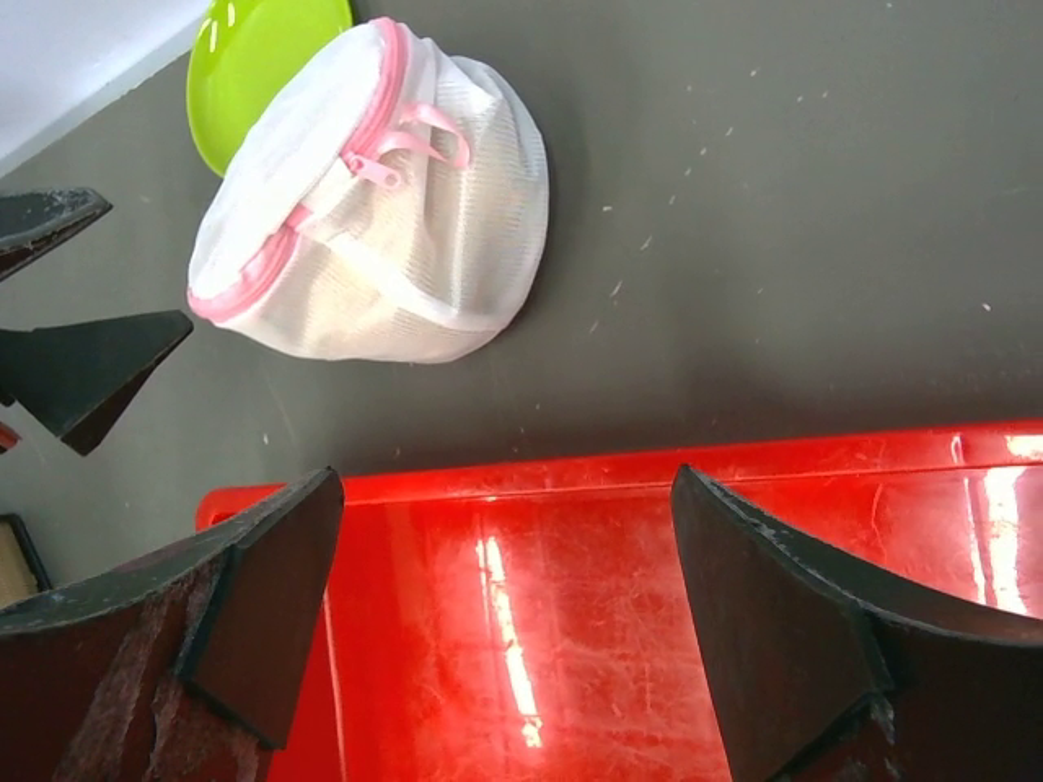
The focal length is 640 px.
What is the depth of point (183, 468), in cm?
48.0
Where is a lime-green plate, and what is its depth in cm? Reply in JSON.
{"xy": [255, 44], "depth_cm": 43.0}
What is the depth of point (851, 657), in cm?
7.2
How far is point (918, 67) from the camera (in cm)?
26.7
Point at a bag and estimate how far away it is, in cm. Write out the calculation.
Pixel: (375, 227)
Endpoints: (244, 142), (530, 282)
Apparent size = √((530 − 244)² + (282 − 142)²) = 318 px
True size ≈ 14.5 cm
Distance = focal length × true size ÷ apparent size = 640 × 14.5 ÷ 318 = 29.2 cm
